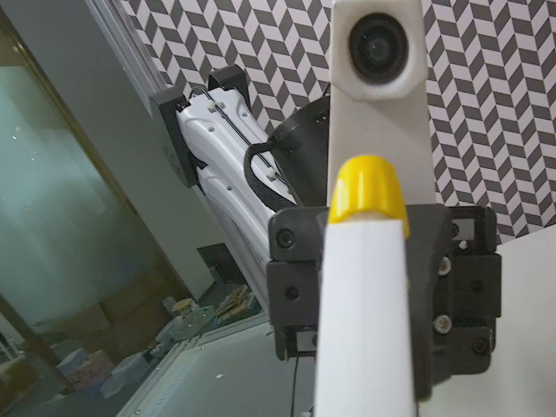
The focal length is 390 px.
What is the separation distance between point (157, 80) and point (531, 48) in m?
0.568

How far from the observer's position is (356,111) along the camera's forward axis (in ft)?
0.525

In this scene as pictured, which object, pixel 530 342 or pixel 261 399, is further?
pixel 261 399

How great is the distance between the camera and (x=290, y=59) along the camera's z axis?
2.010 ft

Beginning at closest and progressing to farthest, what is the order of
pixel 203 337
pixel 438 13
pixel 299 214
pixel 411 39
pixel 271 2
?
pixel 411 39
pixel 299 214
pixel 438 13
pixel 271 2
pixel 203 337

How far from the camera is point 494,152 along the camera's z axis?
0.561 m

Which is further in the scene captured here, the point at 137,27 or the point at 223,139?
the point at 137,27

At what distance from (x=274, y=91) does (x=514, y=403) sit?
0.514 metres

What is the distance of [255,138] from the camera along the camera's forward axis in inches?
15.79

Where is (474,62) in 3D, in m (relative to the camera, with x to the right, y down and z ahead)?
(0.285, -0.198, 0.534)

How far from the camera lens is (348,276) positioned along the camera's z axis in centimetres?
6.5

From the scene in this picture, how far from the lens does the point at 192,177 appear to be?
44.7 cm

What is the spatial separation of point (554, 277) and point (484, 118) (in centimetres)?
24.2

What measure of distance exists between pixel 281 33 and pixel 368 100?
0.492m

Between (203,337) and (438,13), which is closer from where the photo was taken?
(438,13)

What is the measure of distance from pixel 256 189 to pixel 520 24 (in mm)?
456

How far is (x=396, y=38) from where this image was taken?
0.479 ft

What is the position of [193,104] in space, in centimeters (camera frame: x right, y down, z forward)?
(-7.5, -9.1, 41.4)

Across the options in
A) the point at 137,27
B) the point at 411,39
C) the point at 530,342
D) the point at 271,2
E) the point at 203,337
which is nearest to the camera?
the point at 411,39

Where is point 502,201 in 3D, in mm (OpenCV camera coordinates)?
(366, -12, 579)

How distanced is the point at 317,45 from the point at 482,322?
0.517m

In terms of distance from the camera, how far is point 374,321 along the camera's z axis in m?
0.060

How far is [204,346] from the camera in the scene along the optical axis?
796mm
